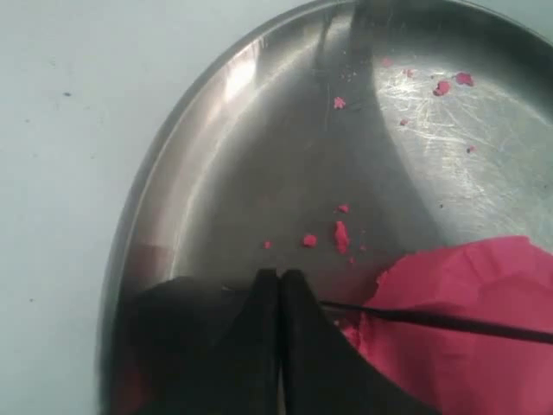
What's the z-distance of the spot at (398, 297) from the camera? 13.2cm
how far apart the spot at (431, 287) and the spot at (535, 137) 11.6cm
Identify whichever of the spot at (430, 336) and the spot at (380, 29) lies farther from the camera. The spot at (380, 29)
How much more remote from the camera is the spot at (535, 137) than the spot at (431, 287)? 7.3cm
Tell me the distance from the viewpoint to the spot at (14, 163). 12.3cm
